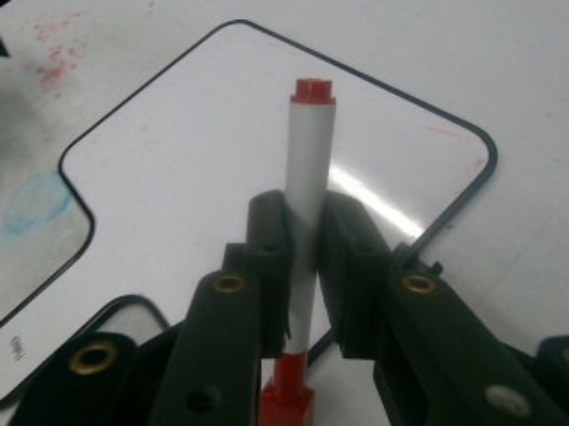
Looking at this photo, would you say the red-capped marker @ (308, 160) is nearer to the camera than pixel (32, 176)?
Answer: yes
What's the depth of pixel (454, 148) in this frame?
Answer: From the lens, pixel (454, 148) is about 17.5 cm away.
Which object has the greater depth, pixel (73, 139) or pixel (184, 210)?
Answer: Of pixel (73, 139) and pixel (184, 210), the one sitting further away is pixel (73, 139).
Tell me the distance from the camera to pixel (342, 32).
Answer: In this image, the depth of pixel (342, 32) is roughly 23.8 cm.
